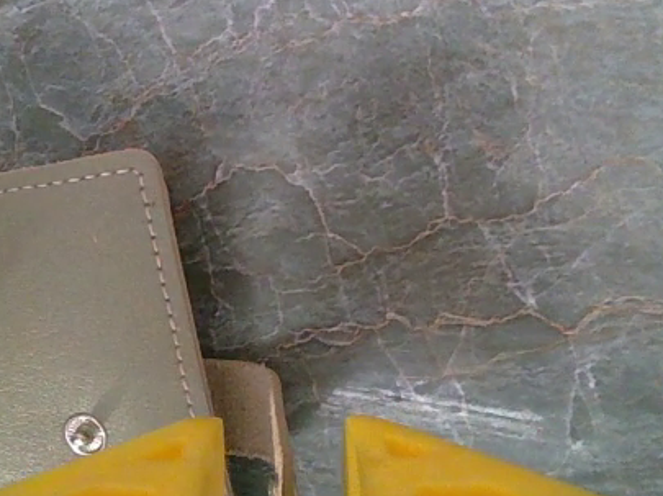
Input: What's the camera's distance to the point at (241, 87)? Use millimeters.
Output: 121
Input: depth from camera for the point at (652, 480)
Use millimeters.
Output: 130
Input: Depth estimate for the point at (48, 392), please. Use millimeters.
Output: 124
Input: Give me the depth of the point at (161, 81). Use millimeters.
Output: 123
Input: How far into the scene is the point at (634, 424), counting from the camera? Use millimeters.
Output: 127
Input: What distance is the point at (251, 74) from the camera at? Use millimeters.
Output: 120
